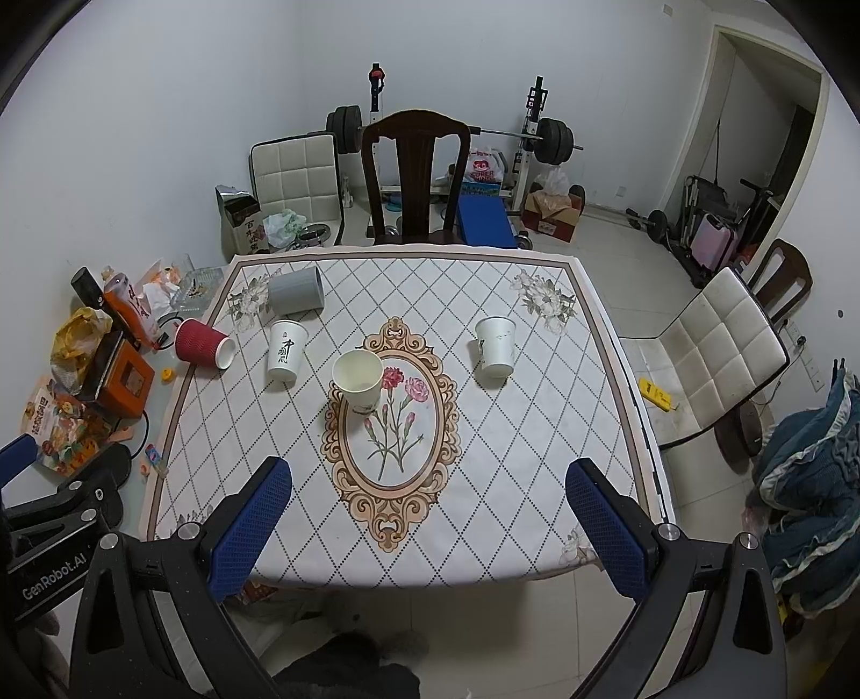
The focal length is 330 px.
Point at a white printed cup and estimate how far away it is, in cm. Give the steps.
Position in the image: (494, 331)
Opposite edges: (495, 316), (495, 377)
Apparent size = 377 - 316 = 61 px
Physical size ≈ 10.4 cm
Distance = focal length * physical size / apparent size = 330 * 10.4 / 61 = 56.3 cm
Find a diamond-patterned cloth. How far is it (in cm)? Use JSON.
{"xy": [503, 518], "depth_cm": 43.6}
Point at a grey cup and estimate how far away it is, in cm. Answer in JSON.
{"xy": [294, 292], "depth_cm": 58.8}
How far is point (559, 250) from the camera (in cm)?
207.7
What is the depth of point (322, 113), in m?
1.695
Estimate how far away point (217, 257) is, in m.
1.049
